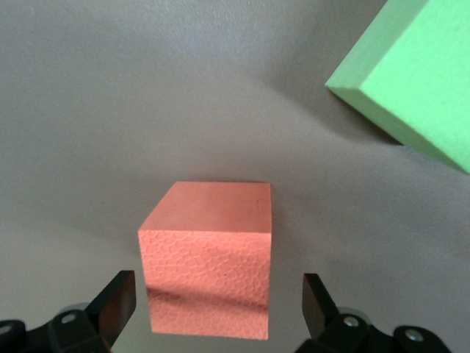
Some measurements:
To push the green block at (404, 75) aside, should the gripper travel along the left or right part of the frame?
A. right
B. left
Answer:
A.
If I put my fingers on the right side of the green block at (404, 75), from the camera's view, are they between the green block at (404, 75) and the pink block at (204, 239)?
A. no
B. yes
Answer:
A.
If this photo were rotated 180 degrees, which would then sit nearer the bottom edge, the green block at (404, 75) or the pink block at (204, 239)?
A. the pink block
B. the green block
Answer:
B.
